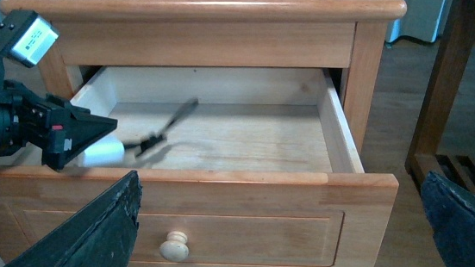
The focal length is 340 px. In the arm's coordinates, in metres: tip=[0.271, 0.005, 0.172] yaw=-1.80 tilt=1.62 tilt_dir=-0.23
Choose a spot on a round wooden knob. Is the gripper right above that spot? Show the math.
Round wooden knob: at (175, 245)
Spot straight below the gripper: below the image
Error right in the image ≈ -0.074 m
Error up in the image ≈ 0.125 m
Image right, in the arm's axes = (cos(yaw), sin(yaw)) = (cos(-1.80), sin(-1.80)) = (-0.227, -0.974)
Image up, in the arm's axes = (-sin(yaw), cos(yaw)) = (0.974, -0.227)
Move = error right * image right + error up * image up = -0.074 * (-0.227, -0.974) + 0.125 * (0.974, -0.227) = (0.139, 0.044) m
Goal = tip + move = (0.271, 0.005) + (0.139, 0.044) = (0.410, 0.049) m
Length of the move = sqrt(0.139^2 + 0.044^2) = 0.146 m
Lined up (within 0.02 m)? 0.146 >= 0.02, so no
